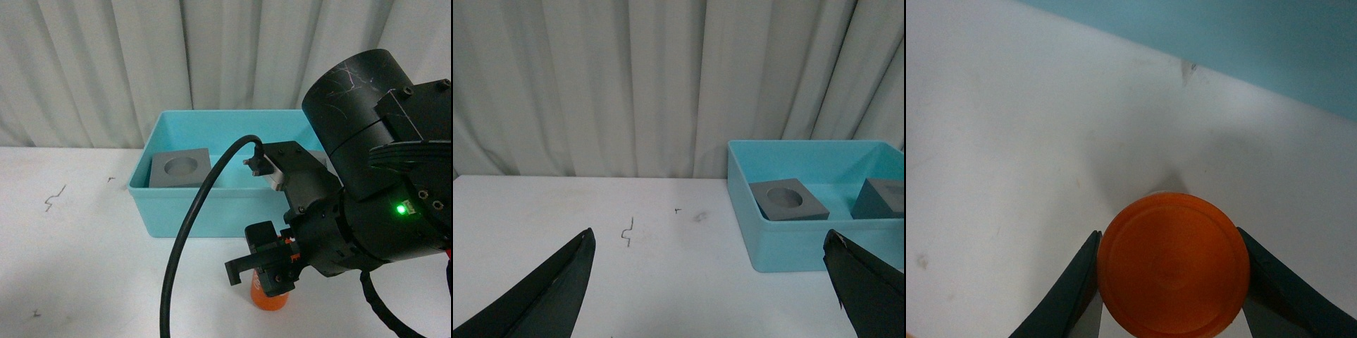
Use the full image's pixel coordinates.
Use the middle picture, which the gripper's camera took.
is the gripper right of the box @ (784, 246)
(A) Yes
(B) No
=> B
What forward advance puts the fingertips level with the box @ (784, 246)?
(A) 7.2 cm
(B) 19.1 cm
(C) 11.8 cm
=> B
